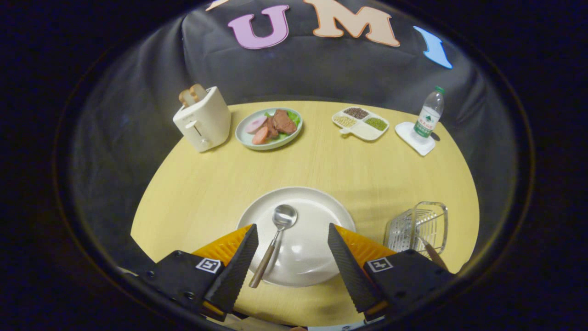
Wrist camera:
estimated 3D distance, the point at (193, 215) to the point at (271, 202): 22 cm
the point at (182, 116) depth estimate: 30 cm
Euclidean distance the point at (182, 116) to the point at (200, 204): 28 cm
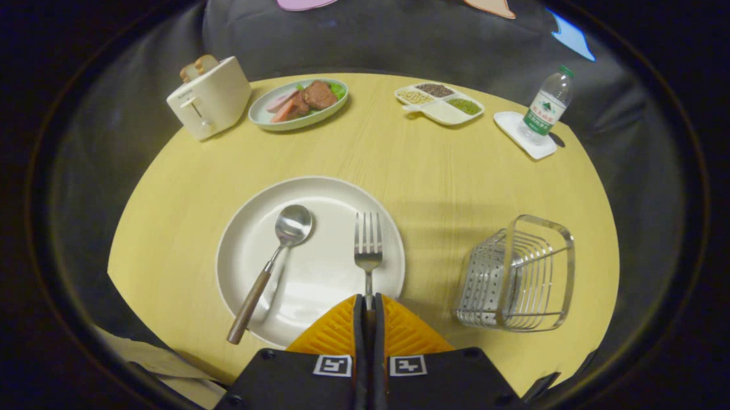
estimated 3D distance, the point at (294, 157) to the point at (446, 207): 25 cm
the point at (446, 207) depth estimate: 27 cm
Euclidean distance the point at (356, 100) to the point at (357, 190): 28 cm
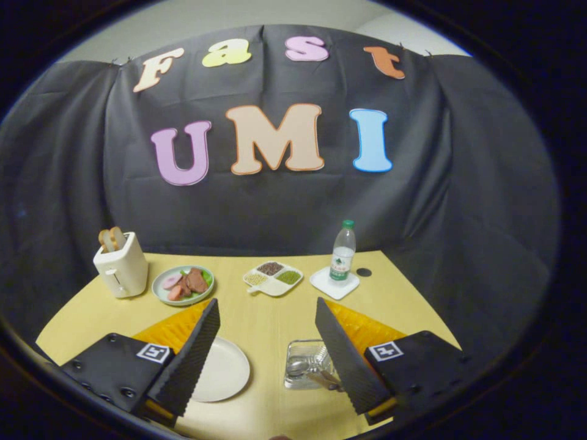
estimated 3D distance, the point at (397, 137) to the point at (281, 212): 58 cm
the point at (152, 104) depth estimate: 56 cm
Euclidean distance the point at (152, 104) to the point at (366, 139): 90 cm
